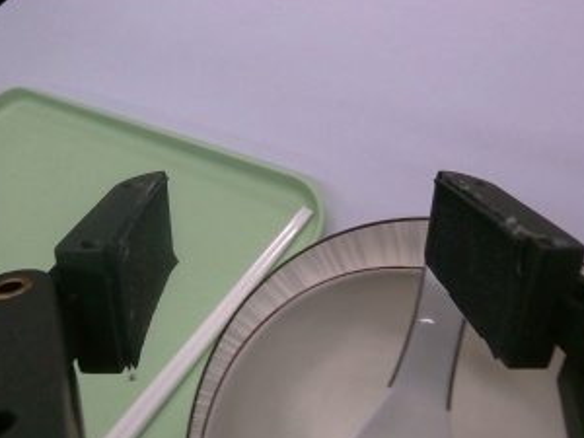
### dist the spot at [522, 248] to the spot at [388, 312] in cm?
12.0 centimetres

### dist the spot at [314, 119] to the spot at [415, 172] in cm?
7.8 centimetres

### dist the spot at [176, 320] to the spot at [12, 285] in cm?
16.6 centimetres

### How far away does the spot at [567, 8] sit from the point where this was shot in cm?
26.4 centimetres

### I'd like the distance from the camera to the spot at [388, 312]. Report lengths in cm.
19.2 centimetres

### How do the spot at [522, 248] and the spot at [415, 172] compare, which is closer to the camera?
The spot at [522, 248]

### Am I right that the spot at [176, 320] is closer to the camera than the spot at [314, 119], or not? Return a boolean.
True

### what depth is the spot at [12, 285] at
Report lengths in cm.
6.9 centimetres

